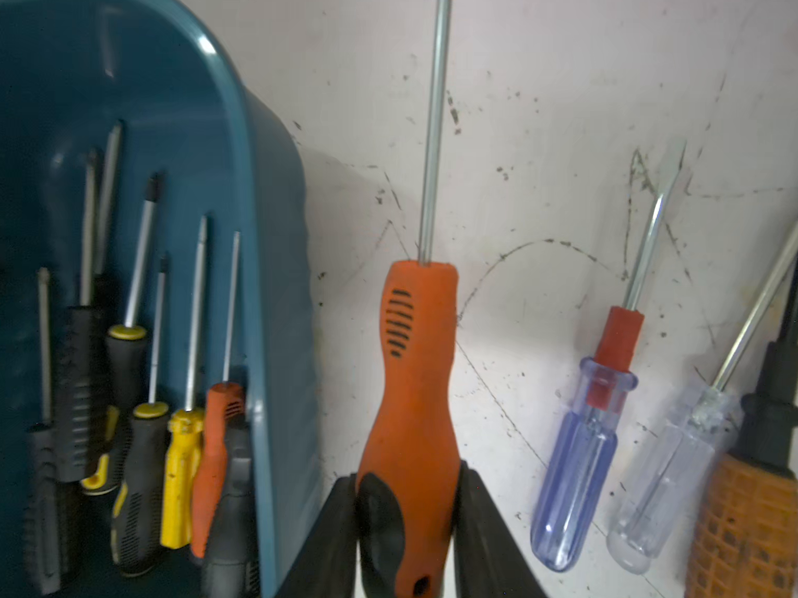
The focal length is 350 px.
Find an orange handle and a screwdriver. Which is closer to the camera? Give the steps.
Orange handle: pixel (411, 464), depth ≈ 7.8 cm
Screwdriver: pixel (588, 440), depth ≈ 13.8 cm
Compare the depths: 7.8 < 13.8
Closer to the camera: orange handle
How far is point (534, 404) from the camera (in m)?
0.16
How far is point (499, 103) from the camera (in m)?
0.16
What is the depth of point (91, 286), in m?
0.17
